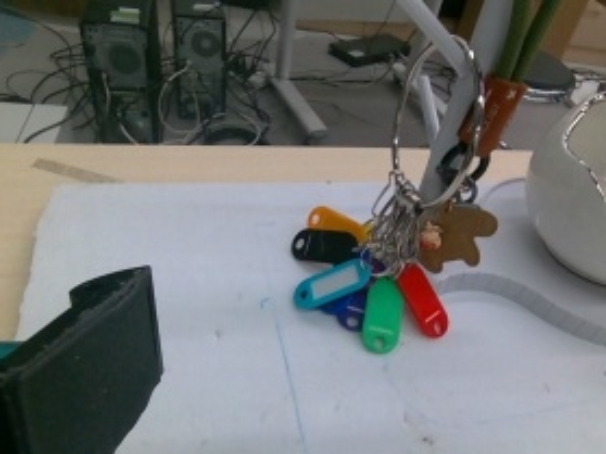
Q1. Planning a pinch grasp on the green plastic key tag at pixel (383, 320): how wide is it? Tell me briefly.
A1. Somewhere near 2.0 cm.

Q2. Looking at this picture, how long is the green plastic key tag at pixel (383, 320)? Answer in a sentence.
A2. That's around 4.5 cm.

Q3. How far is the green plastic key tag at pixel (383, 320) from me, looking through this camera? Tell me briefly.
A3. Around 26.8 cm.

